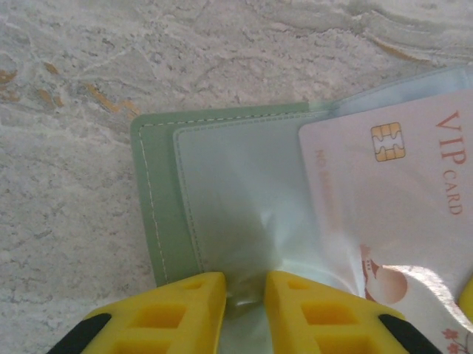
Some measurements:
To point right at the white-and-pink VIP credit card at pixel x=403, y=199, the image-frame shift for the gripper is up.
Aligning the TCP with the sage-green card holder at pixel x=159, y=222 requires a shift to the left.
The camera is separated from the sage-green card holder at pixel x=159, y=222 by 93 mm.
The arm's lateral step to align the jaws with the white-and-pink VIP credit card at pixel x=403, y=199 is 52 mm to the right.
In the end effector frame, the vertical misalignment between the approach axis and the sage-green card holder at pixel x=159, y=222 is 18 mm up.
